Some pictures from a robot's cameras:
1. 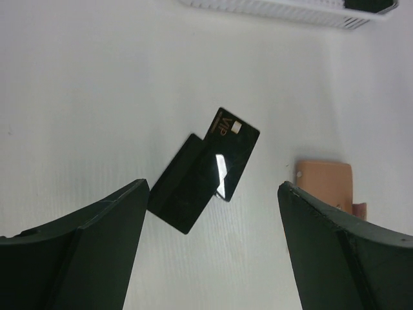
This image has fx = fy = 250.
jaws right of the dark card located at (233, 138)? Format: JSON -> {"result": false}
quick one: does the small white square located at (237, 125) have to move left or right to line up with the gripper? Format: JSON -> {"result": "left"}
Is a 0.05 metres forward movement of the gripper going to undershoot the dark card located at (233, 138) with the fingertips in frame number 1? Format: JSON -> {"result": true}
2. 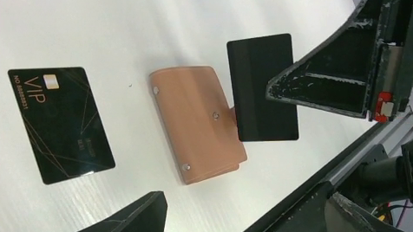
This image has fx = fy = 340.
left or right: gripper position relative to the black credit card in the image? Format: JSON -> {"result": "right"}
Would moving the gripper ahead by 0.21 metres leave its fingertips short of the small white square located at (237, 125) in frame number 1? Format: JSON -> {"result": false}
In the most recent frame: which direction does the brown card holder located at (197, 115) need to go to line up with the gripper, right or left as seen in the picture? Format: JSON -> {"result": "right"}
